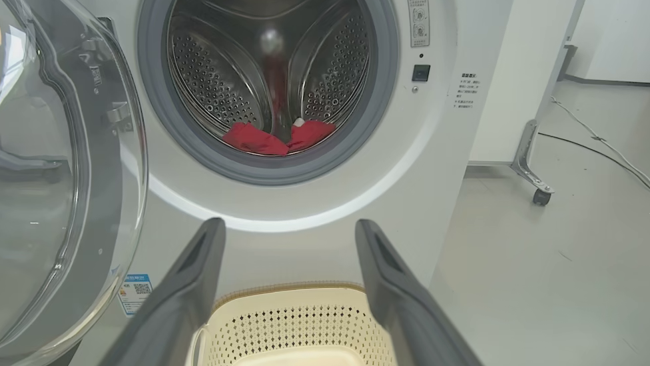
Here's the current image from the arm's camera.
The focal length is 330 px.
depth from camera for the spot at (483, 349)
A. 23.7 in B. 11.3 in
A
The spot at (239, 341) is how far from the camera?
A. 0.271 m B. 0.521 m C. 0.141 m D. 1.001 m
B
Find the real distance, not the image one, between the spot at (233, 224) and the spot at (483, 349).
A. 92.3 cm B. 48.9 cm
B
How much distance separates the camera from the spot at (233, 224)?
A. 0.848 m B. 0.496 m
B
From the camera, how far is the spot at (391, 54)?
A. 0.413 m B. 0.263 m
A
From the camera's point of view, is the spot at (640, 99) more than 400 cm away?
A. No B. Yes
A
